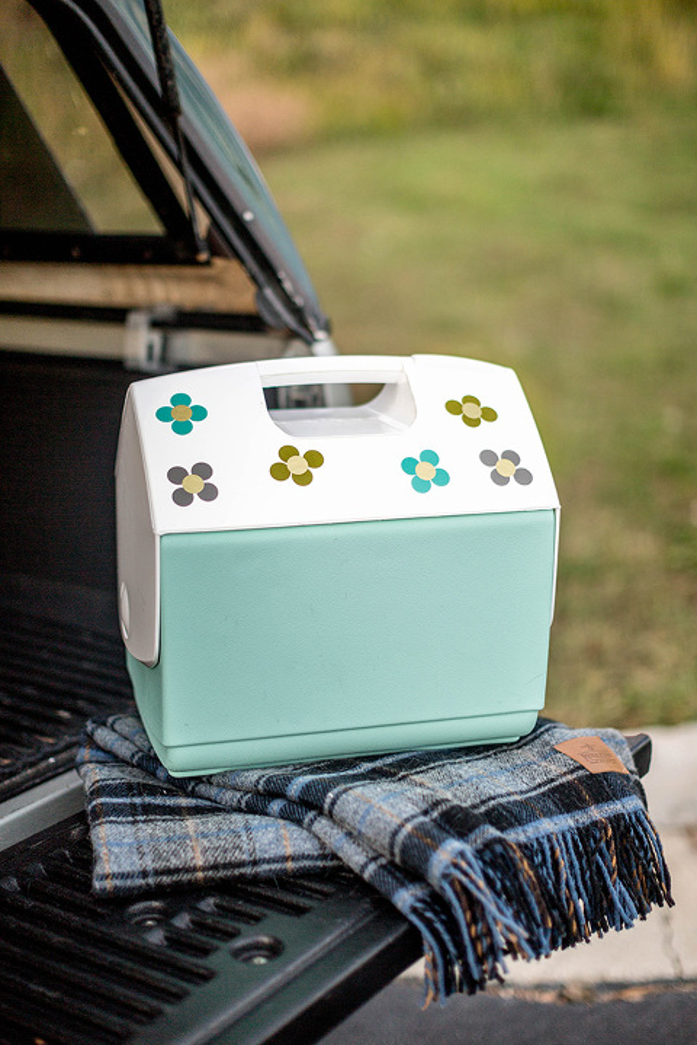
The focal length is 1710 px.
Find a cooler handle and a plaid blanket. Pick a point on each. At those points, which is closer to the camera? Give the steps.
Cooler handle: pixel (331, 370), depth ≈ 157.3 cm
Plaid blanket: pixel (401, 838), depth ≈ 136.7 cm
Comparison: 136.7 < 157.3
Closer to the camera: plaid blanket
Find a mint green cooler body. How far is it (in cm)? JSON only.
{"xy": [349, 630], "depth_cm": 146.5}
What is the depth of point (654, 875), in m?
1.46
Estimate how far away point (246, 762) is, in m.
1.49
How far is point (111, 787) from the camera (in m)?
1.51
